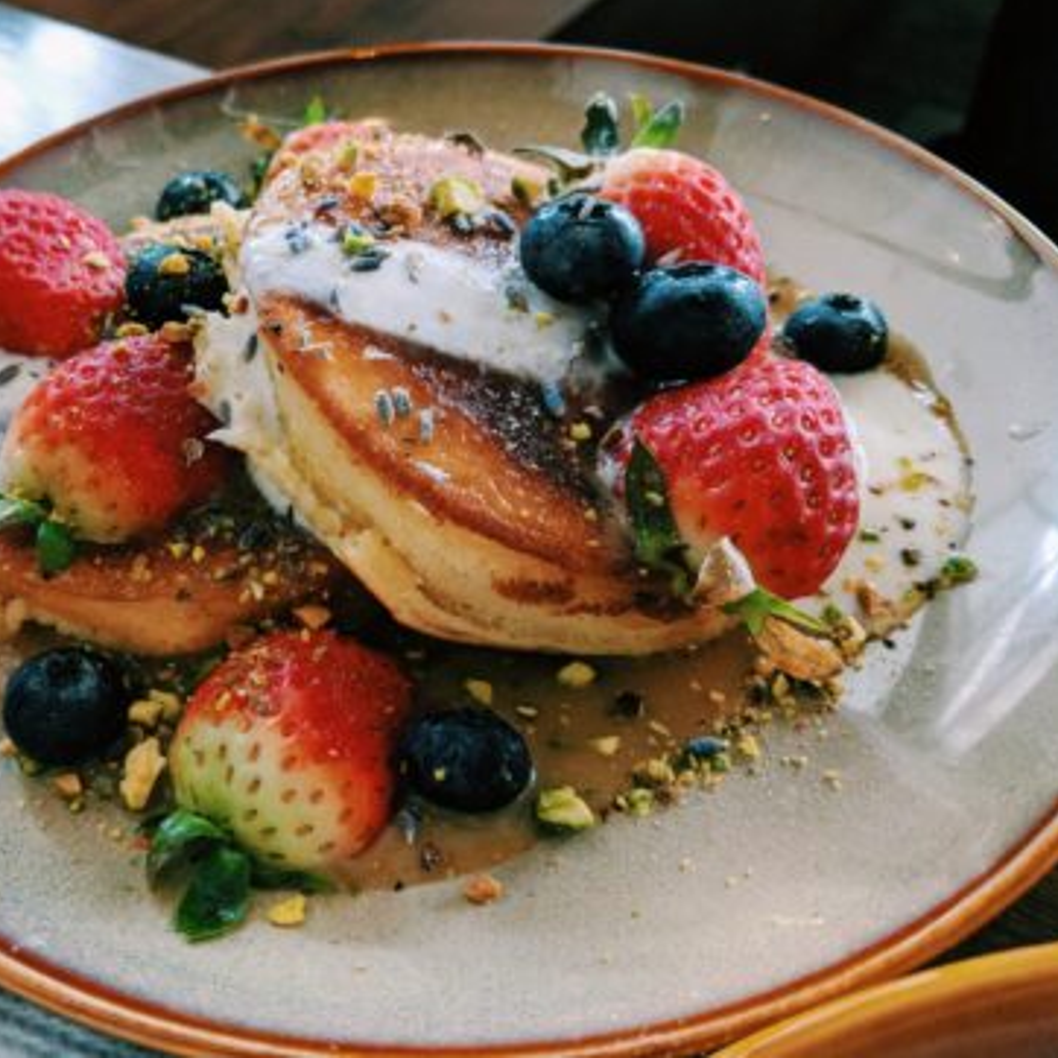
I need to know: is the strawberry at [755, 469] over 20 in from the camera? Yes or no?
No.
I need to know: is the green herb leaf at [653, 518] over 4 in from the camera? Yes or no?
Yes.
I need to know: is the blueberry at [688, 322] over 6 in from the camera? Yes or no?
Yes.
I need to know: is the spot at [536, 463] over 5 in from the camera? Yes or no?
Yes.
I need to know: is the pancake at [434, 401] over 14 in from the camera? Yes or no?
No.
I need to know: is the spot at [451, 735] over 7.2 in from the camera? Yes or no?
Yes.
